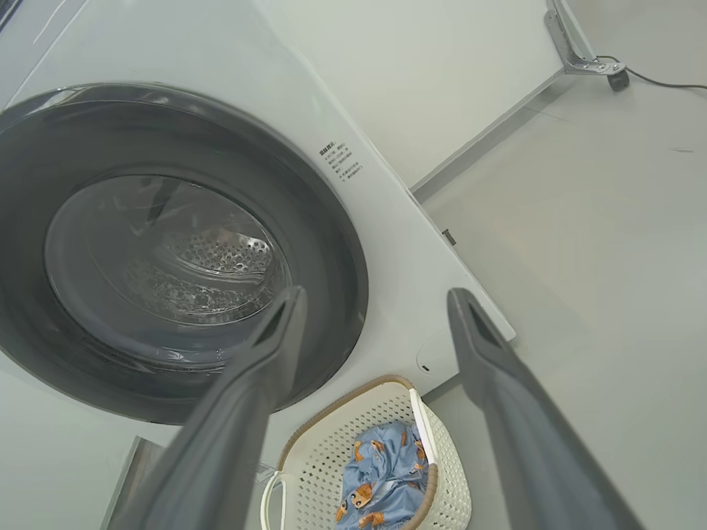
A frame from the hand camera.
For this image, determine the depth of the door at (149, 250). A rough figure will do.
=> 47 centimetres.
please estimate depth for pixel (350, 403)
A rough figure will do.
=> 59 centimetres.
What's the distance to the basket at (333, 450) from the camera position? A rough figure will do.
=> 62 centimetres.
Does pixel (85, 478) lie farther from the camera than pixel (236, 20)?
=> Yes.
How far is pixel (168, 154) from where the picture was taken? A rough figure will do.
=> 37 centimetres.
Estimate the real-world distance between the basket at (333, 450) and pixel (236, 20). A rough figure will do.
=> 63 centimetres.
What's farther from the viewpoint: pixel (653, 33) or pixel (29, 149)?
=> Pixel (653, 33).
